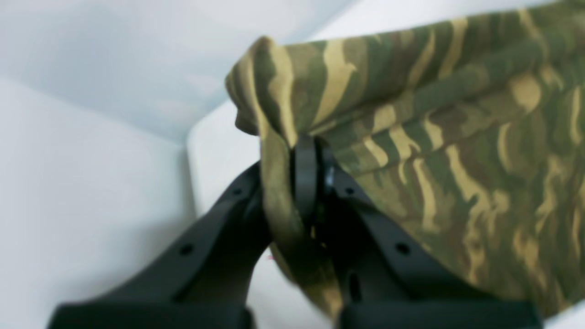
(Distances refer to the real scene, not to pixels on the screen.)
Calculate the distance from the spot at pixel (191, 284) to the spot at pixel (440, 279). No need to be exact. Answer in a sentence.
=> The 3D distance between the spot at pixel (191, 284) and the spot at pixel (440, 279) comes to 5 cm.
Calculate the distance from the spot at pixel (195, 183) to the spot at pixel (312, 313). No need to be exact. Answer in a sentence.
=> The 3D distance between the spot at pixel (195, 183) and the spot at pixel (312, 313) comes to 45 cm.
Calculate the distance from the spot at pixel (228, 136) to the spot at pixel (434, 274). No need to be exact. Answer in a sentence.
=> The 3D distance between the spot at pixel (228, 136) and the spot at pixel (434, 274) comes to 63 cm.
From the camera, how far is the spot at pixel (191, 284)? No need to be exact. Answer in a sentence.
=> From the lens, the spot at pixel (191, 284) is about 5 cm away.
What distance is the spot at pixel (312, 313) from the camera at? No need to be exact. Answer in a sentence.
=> Measured from the camera, the spot at pixel (312, 313) is 40 cm away.
